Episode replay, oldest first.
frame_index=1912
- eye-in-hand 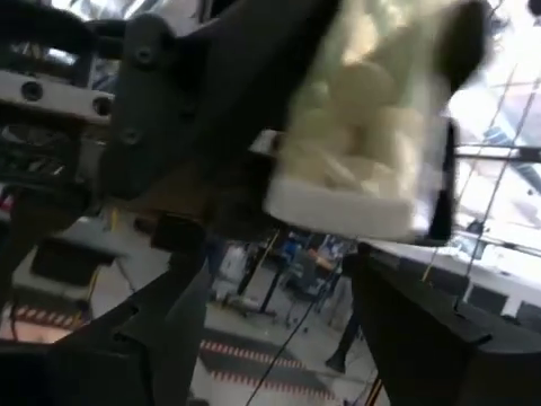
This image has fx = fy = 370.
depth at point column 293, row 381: 381 cm
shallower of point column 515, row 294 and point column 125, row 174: point column 125, row 174
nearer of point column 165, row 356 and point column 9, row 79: point column 165, row 356
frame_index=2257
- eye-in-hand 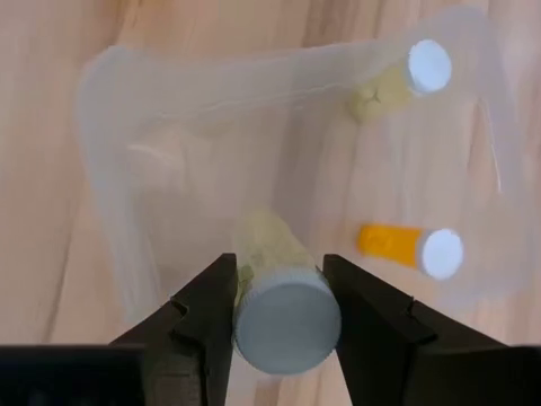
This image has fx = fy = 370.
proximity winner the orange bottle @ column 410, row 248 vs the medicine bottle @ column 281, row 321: the medicine bottle
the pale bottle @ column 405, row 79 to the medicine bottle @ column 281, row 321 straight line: 17 cm
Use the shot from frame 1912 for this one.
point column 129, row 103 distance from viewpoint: 11 cm
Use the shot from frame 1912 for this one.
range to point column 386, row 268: 10 cm
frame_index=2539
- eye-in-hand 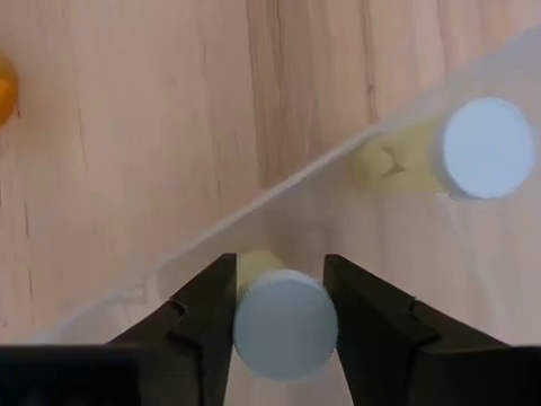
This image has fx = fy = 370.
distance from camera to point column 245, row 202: 16 cm
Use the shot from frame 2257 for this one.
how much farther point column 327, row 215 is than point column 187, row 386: 20 cm
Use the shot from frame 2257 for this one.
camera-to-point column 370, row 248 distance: 24 cm
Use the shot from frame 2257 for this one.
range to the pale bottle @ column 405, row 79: 20 cm
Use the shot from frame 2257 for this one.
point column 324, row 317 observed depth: 9 cm
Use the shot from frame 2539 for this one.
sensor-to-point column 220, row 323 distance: 8 cm
